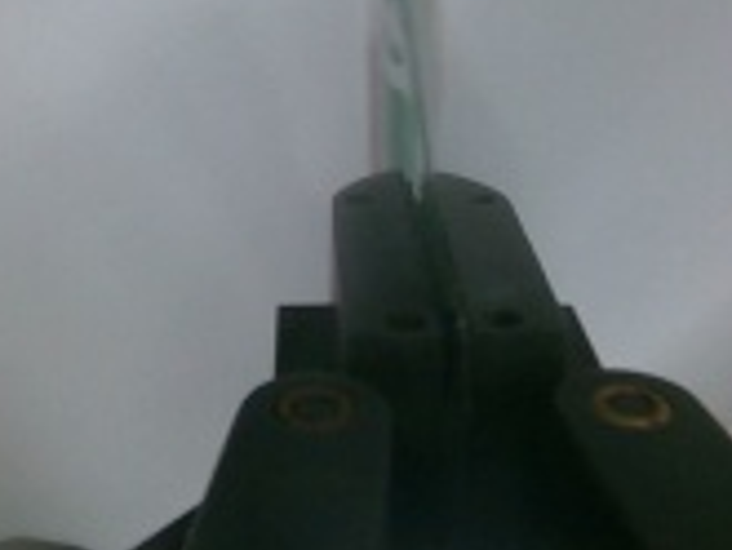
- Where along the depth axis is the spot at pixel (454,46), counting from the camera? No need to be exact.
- It's about 311 mm away.
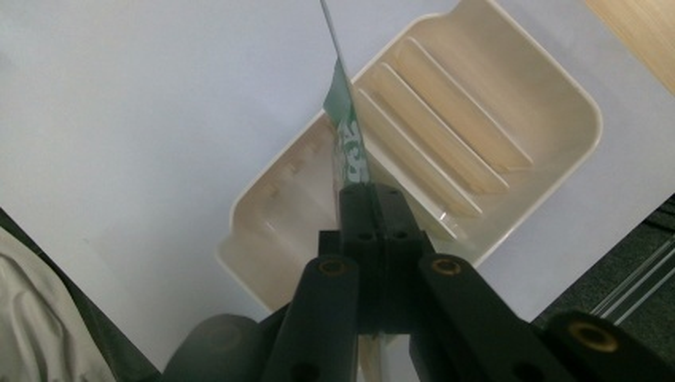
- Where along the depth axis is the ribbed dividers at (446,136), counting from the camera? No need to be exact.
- It's about 259 mm away.
